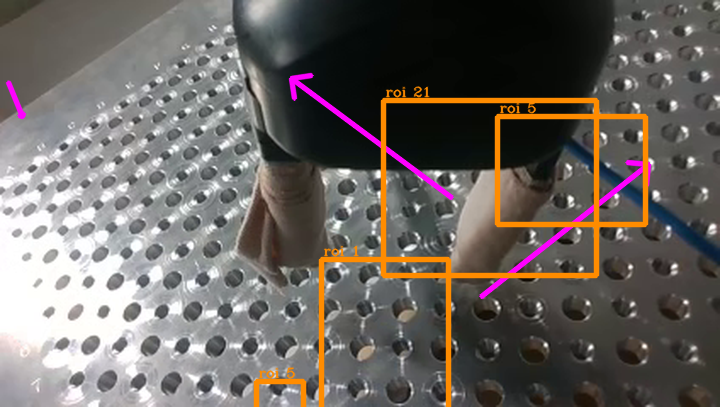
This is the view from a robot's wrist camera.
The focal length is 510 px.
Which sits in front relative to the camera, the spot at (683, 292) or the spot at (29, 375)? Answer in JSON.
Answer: {"result": "spot at (683, 292)"}
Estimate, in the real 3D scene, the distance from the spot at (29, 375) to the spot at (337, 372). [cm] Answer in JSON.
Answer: {"result_cm": 13}
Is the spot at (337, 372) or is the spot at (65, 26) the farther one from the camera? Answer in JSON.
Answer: {"result": "spot at (65, 26)"}
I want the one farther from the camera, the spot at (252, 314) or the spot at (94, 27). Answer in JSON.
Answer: {"result": "spot at (94, 27)"}
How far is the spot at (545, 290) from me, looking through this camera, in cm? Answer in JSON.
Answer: {"result_cm": 17}
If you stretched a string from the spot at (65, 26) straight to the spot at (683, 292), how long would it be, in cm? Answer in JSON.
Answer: {"result_cm": 223}
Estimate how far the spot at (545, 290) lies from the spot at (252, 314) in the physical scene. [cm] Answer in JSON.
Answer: {"result_cm": 11}
